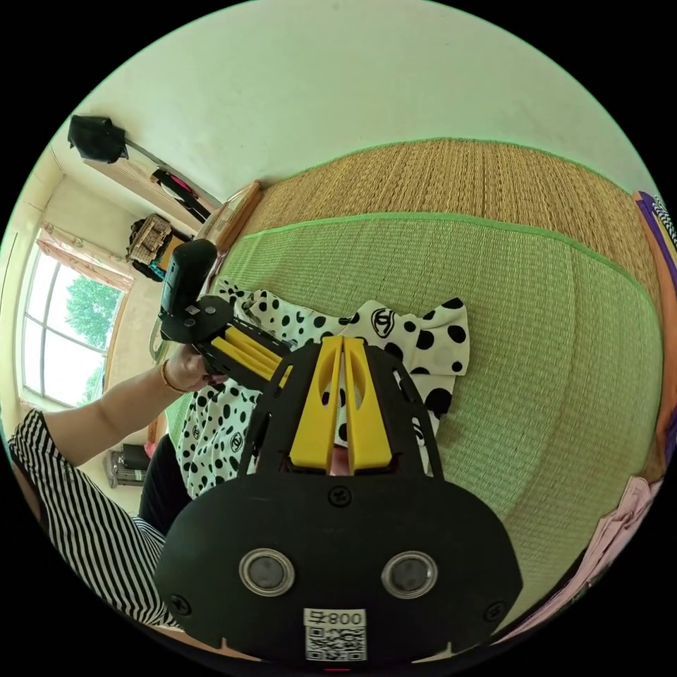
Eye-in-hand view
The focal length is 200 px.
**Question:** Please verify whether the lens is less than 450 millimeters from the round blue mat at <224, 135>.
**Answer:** round blue mat not found

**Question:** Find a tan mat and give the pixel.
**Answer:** <452, 183>

